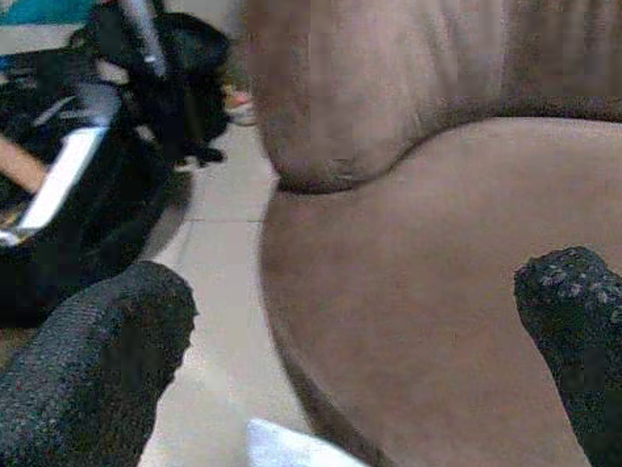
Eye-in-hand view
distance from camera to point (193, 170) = 49.5 in.
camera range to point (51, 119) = 47.7 in.
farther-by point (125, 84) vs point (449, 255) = 25.4 in.
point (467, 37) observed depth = 23.7 in.
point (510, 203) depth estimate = 21.9 in.
